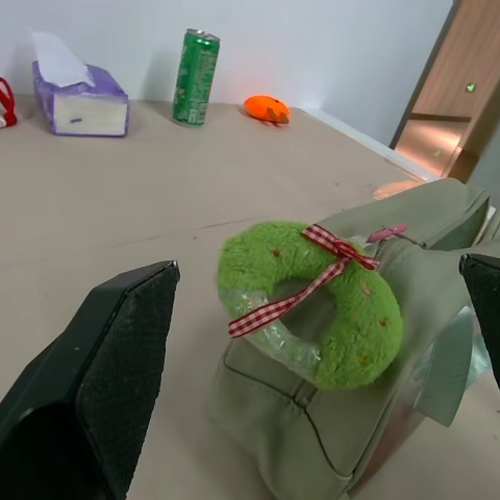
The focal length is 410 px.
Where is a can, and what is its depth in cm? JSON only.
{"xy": [196, 76], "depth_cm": 62.7}
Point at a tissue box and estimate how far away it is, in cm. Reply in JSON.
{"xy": [79, 102], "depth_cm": 50.6}
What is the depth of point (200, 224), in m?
0.439
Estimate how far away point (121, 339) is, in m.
0.071
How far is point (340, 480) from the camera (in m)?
0.193
